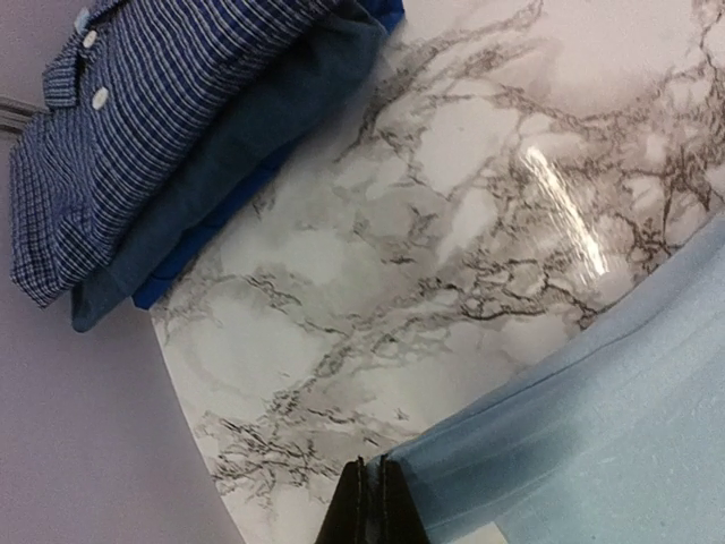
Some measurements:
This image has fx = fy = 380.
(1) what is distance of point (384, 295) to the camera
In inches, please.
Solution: 7.7
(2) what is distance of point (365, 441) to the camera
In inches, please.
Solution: 7.8
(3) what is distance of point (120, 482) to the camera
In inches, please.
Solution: 8.4
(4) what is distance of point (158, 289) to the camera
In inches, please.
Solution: 9.5
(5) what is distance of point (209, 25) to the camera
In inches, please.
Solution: 4.9
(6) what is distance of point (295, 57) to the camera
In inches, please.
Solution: 5.9
